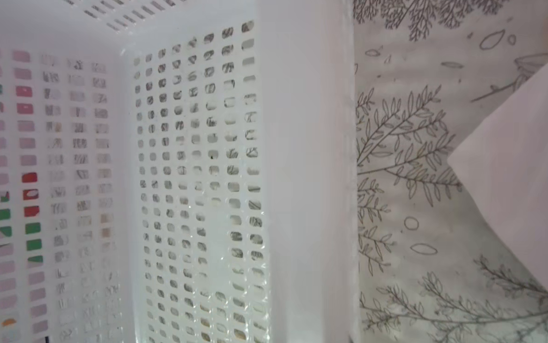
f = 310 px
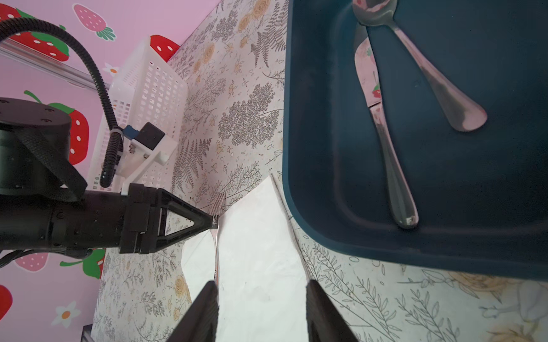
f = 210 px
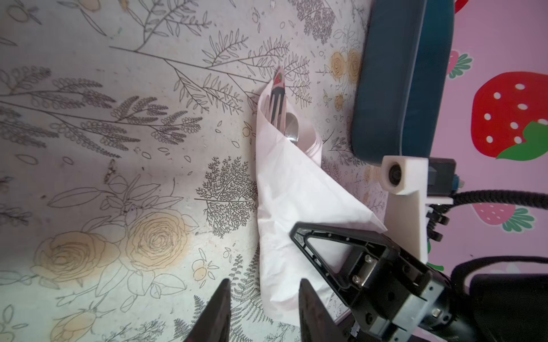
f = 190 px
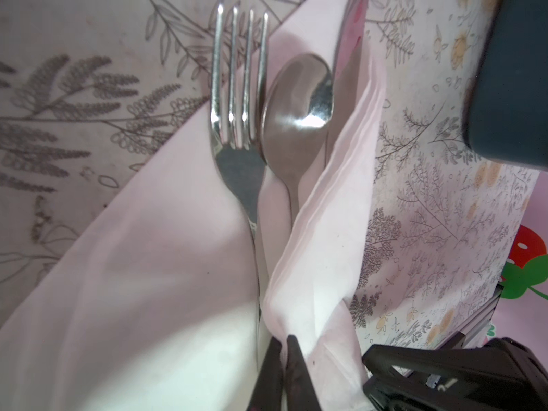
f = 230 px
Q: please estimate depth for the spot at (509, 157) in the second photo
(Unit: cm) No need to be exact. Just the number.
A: 13
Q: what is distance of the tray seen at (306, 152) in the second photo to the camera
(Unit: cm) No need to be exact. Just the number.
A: 18
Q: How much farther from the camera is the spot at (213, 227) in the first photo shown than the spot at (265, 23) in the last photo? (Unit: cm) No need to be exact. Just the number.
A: 11
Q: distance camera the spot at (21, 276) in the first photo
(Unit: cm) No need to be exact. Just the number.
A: 20
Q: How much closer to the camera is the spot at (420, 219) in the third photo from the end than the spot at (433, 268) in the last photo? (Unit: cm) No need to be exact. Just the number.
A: 8
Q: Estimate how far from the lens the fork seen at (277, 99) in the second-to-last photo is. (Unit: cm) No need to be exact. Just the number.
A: 17
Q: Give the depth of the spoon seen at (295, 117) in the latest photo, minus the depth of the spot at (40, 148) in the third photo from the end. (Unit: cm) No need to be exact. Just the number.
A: -5
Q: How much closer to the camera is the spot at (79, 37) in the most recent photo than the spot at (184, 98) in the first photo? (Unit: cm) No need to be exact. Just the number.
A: 14
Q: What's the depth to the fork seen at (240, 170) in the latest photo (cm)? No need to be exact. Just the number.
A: 10
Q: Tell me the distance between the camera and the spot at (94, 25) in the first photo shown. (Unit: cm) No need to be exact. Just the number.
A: 22
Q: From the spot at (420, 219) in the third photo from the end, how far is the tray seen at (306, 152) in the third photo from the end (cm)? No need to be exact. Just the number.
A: 9
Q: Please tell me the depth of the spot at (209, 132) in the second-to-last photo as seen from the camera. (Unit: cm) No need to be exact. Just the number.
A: 14
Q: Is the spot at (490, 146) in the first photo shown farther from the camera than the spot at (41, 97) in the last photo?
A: yes
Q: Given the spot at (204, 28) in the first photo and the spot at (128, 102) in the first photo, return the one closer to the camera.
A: spot at (204, 28) in the first photo
